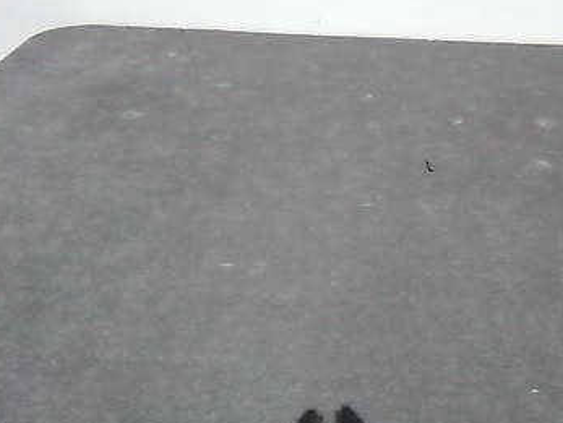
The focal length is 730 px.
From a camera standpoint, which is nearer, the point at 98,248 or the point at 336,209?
the point at 98,248

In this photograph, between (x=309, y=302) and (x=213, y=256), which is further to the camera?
(x=213, y=256)

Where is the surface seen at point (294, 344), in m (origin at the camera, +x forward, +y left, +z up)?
(0.324, -0.006, -0.059)

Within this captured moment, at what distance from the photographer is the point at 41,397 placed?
29.8 cm

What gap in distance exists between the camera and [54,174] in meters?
0.470

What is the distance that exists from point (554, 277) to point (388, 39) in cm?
40.3

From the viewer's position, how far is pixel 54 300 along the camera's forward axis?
0.355m

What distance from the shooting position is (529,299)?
1.160 ft

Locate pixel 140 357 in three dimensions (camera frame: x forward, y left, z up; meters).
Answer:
(0.319, 0.061, -0.063)

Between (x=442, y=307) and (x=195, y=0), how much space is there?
1.531 feet

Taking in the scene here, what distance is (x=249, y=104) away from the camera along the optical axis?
0.573 meters

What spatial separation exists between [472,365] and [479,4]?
475mm

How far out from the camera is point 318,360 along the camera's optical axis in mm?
315

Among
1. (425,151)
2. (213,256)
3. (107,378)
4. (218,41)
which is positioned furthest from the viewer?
(218,41)

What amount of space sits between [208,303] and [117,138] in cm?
20.5

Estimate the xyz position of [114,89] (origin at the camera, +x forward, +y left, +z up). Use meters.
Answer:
(0.595, 0.130, 0.095)

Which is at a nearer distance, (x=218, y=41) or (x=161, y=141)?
(x=161, y=141)

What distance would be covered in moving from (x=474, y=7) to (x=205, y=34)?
10.10 inches

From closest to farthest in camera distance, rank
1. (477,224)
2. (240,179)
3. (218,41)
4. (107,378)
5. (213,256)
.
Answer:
(107,378) → (213,256) → (477,224) → (240,179) → (218,41)

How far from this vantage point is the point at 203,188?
45.3cm

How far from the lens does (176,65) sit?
64.6cm

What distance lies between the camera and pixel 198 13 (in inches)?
28.28

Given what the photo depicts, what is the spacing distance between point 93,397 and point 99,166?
0.698 feet
